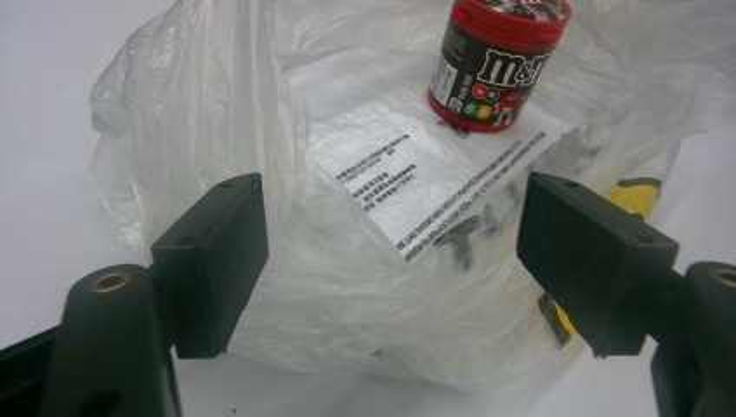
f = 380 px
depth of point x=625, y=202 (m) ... 0.173
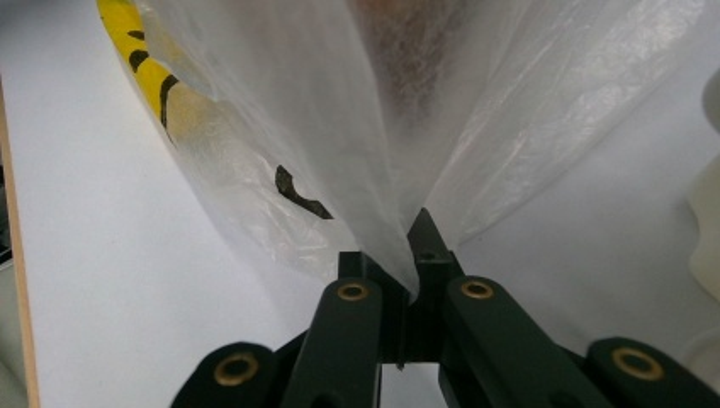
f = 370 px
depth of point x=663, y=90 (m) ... 0.106
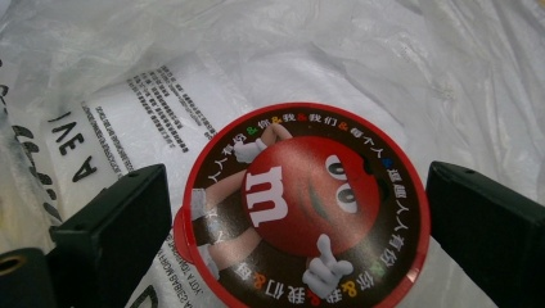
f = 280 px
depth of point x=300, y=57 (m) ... 0.200
